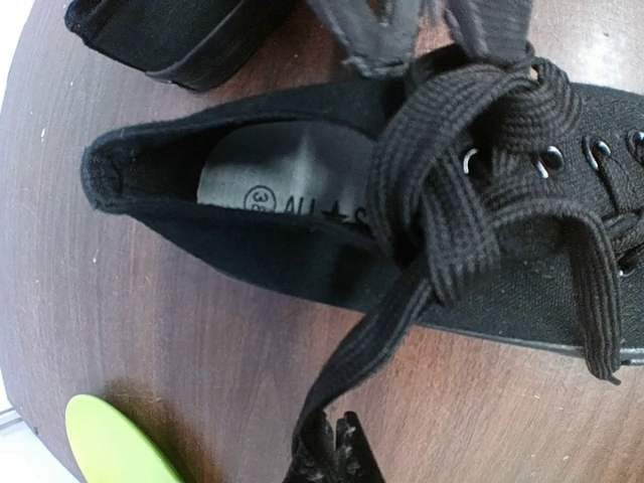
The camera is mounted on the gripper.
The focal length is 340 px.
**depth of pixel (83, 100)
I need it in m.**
0.182 m

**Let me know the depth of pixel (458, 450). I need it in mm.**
121 mm

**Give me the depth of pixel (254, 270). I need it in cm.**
9.9 cm

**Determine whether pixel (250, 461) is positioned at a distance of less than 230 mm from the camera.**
Yep

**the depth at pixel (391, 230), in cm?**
5.5 cm

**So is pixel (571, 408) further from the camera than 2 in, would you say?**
Yep

